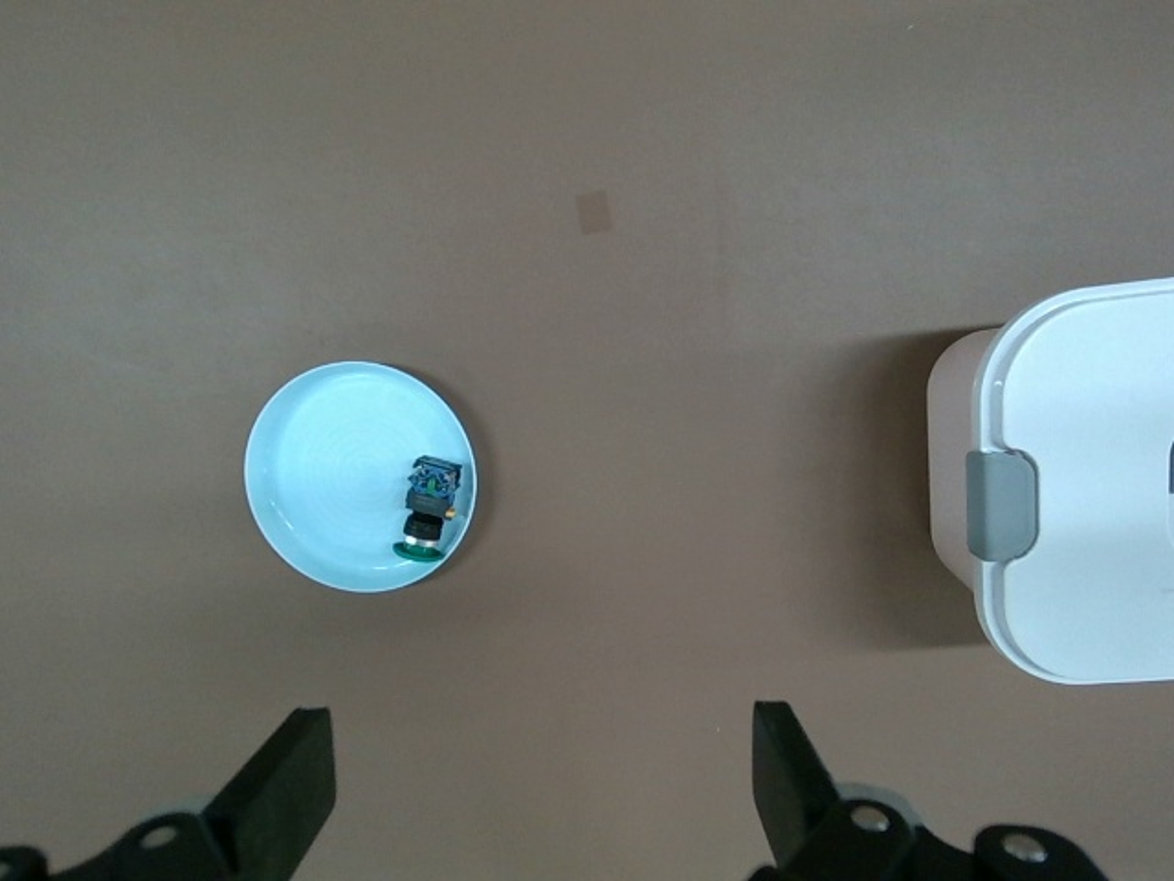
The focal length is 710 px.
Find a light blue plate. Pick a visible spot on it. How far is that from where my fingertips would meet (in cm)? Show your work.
Where the fingertips would meet: pixel (548, 717), depth: about 16.4 cm
Light blue plate: pixel (336, 441), depth: about 57.1 cm
Ahead = object depth - fingertip depth = 57.1 - 16.4 = 40.7 cm
Right of the fingertips: about -19.6 cm
Down from the fingertips: about -6.8 cm
Distance = sqrt(ahead^2 + right^2 + down^2) = sqrt(40.7^2 + (-19.6)^2 + (-6.8)^2) = 45.7 cm
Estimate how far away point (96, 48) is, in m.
0.535
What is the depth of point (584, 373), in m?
0.557
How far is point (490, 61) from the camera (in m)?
0.526
